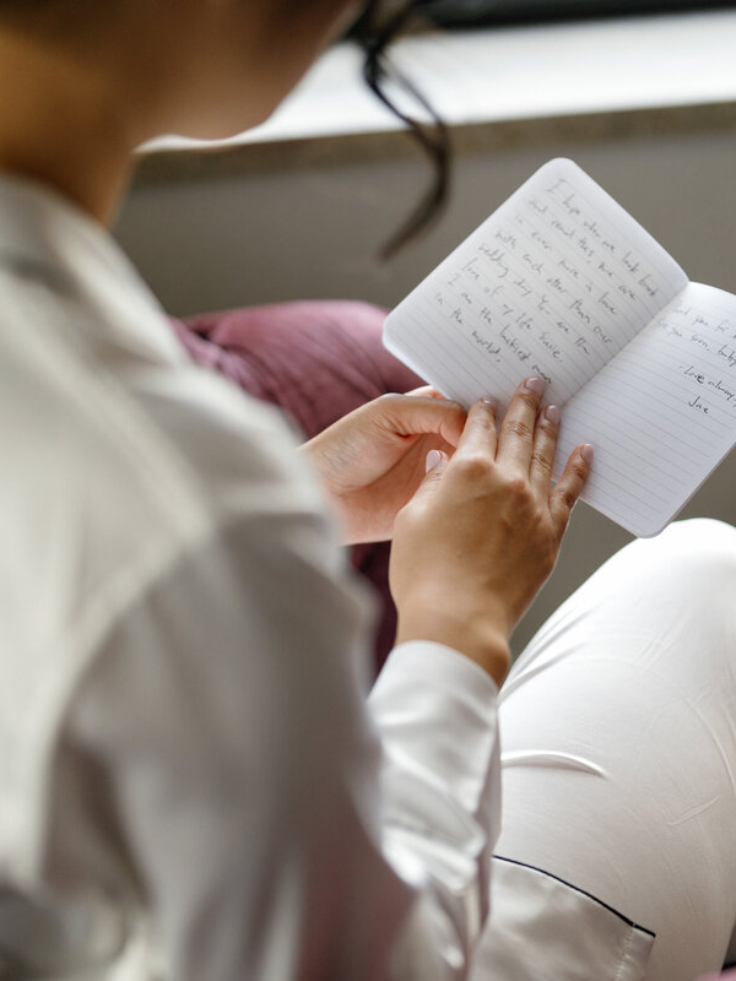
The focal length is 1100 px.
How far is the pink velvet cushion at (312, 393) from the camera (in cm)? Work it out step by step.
Opposite edges: (175, 318), (382, 663)
Real size ≈ 34.7 cm
Apparent size = √((382 - 175)² + (663 - 318)²) = 402 px
Distance = focal length × real size / apparent size = 1100 × 34.7 / 402 = 95.0 cm
